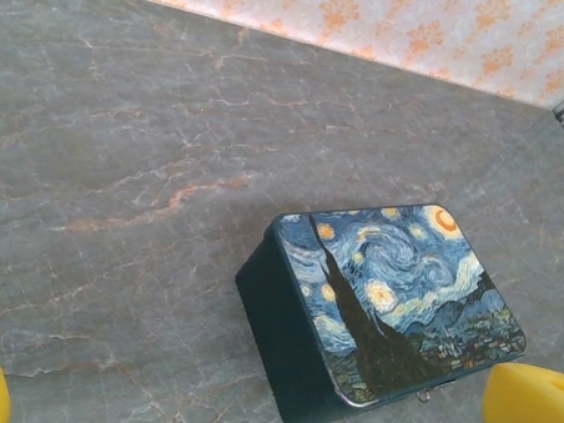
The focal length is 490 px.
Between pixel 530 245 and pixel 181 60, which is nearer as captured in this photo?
pixel 181 60

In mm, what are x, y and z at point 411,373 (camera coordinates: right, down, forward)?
(77, 97, 302)

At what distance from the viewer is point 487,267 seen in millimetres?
520

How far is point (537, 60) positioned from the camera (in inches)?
31.27

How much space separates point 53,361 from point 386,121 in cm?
45.6

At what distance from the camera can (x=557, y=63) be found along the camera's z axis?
80.9cm

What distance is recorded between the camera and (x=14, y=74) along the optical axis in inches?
15.47

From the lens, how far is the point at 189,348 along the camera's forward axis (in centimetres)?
32.7

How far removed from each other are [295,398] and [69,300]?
0.158 metres

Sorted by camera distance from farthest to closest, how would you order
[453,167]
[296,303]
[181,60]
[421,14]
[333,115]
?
[421,14] → [453,167] → [333,115] → [181,60] → [296,303]

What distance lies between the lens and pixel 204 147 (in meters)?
0.441

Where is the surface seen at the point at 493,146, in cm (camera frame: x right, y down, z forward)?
(28.1, -8.7, 68.0)

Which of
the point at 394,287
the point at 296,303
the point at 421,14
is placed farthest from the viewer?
the point at 421,14

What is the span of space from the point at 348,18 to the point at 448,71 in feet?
0.678

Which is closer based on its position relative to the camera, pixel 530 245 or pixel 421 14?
pixel 530 245

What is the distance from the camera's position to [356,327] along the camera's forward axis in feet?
0.998

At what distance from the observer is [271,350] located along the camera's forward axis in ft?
1.092

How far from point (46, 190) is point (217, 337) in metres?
0.164

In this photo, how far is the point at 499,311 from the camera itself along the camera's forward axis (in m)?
0.372

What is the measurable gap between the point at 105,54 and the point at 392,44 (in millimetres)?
418

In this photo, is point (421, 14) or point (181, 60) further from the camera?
point (421, 14)

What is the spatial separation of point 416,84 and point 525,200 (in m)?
0.208

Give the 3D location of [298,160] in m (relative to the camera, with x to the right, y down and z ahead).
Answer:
(0.016, -0.051, 0.489)
